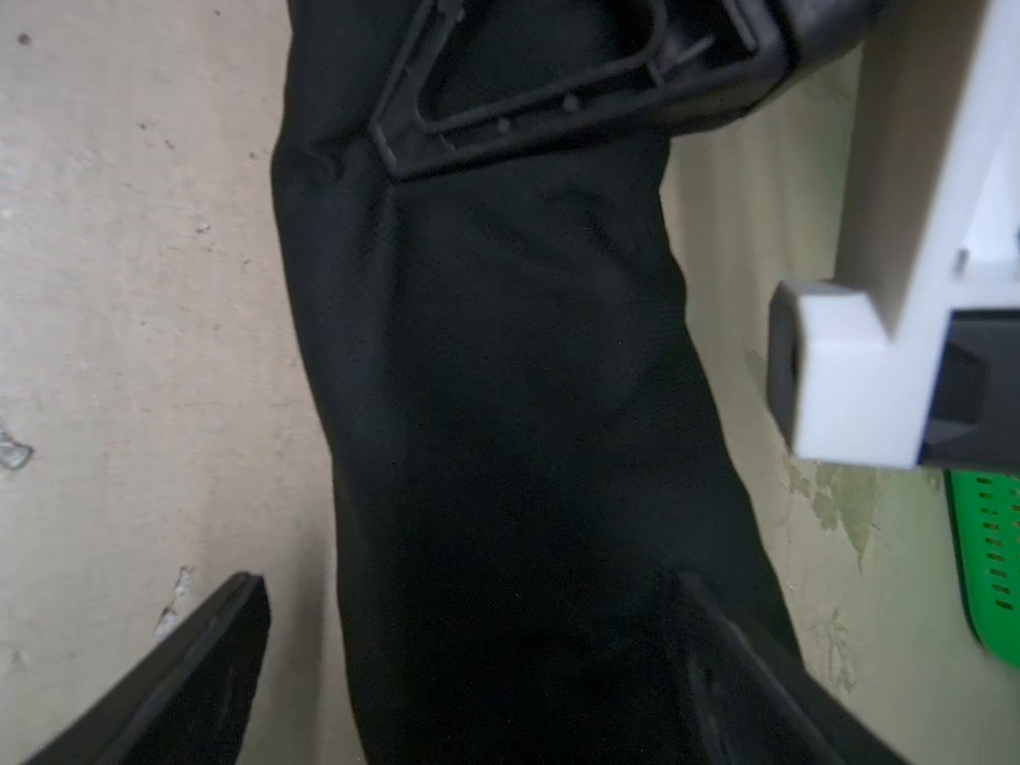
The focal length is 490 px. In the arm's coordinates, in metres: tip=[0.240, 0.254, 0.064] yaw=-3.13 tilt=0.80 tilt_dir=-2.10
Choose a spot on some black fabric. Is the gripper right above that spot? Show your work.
Black fabric: at (536, 478)
Where the gripper would land: (437, 584)
Gap right in the image ≈ 0.015 m
Gap up in the image ≈ 0.023 m
Image right, in the arm's axes = (cos(yaw), sin(yaw)) = (cos(-3.13), sin(-3.13)) = (-1.000, -0.012)
Image up, in the arm's axes = (-sin(yaw), cos(yaw)) = (0.012, -1.000)
Move = gap right × image right + gap up × image up = 0.015 × (-1.000, -0.012) + 0.023 × (0.012, -1.000) = (-0.015, -0.023) m
Goal = tip + move = (0.240, 0.254) + (-0.015, -0.023) = (0.225, 0.231) m
Distance to move = √((-0.015)² + (-0.023)²) = 0.027 m
Lined up (within 0.02 m)? 0.027 ≥ 0.02, so no
